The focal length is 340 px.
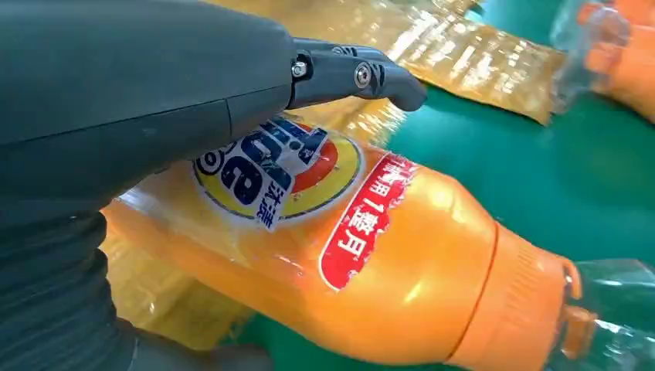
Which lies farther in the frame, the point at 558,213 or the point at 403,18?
the point at 403,18

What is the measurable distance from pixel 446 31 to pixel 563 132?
0.481 ft

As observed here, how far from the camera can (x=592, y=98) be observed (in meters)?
0.27

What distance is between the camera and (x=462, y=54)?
29.8cm

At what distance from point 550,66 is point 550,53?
0.83 inches

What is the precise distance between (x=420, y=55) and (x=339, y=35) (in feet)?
0.26

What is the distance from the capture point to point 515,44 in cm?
30.5

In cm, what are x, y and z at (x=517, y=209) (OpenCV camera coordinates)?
(11.6, 1.4, 20.2)

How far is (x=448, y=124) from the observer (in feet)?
0.81

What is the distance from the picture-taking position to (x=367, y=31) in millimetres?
324

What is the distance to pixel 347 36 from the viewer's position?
0.32 meters

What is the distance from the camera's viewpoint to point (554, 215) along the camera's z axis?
0.20 meters

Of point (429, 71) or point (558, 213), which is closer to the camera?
point (558, 213)

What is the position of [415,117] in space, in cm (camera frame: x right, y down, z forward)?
(6.7, -5.3, 25.1)

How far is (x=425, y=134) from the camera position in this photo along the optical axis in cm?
24.0

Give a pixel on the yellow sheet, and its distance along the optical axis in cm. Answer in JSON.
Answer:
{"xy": [463, 54], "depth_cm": 29.9}
